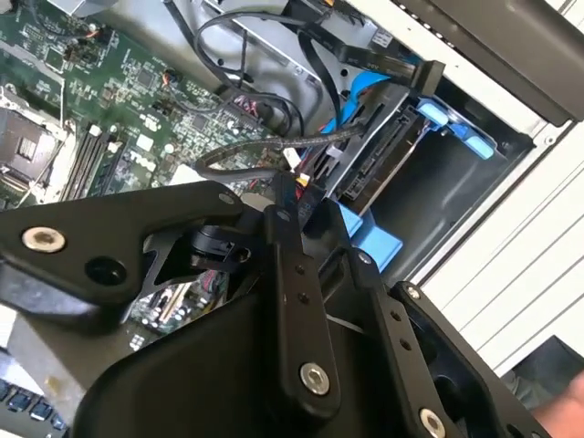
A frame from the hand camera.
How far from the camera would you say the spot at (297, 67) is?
320 mm
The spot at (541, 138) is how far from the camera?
178 mm
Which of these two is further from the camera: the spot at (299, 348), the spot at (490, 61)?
The spot at (490, 61)
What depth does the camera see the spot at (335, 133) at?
218 mm
